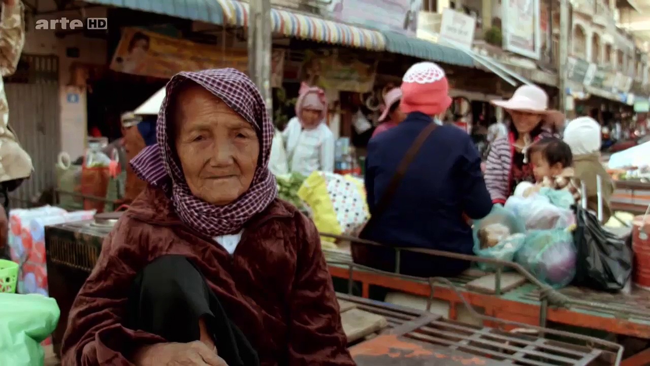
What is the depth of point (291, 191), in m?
5.105
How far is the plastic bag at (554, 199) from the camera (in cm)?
395.9
